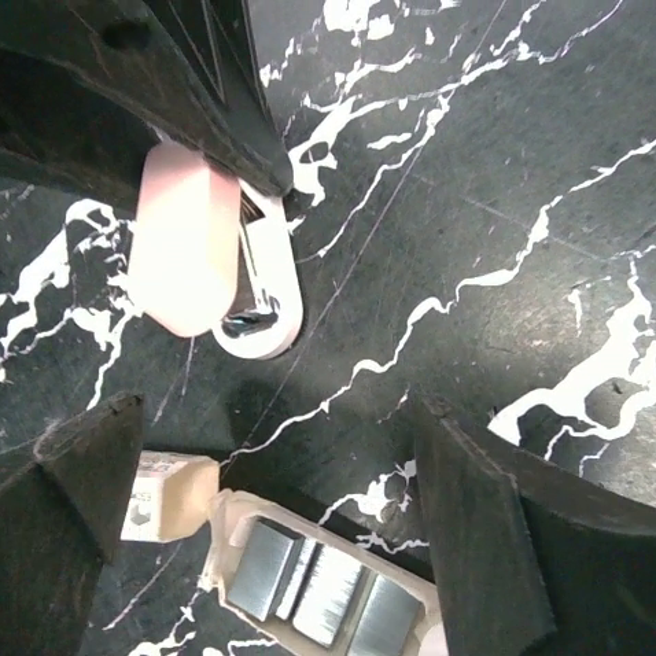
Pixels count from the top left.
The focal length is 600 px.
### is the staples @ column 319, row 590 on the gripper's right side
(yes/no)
yes

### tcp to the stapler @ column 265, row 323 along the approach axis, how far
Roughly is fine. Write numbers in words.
thirty-one millimetres

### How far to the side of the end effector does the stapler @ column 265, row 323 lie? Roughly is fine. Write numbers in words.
three millimetres left

